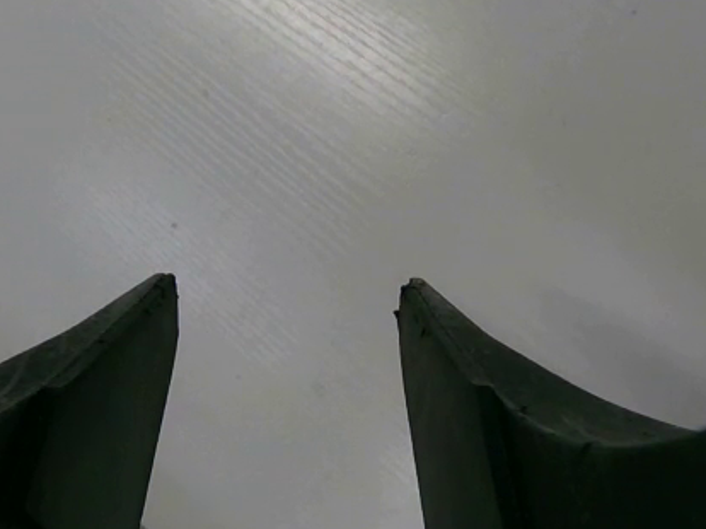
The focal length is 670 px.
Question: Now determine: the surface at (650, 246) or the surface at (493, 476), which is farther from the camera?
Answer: The surface at (650, 246).

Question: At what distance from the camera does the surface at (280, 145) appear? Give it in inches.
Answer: 11.4 in.

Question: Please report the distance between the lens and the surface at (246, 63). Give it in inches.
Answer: 11.3 in.

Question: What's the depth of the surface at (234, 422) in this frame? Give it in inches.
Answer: 12.4 in.

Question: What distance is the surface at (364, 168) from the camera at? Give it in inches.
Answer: 11.1 in.

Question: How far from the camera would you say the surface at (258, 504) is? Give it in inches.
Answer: 12.6 in.

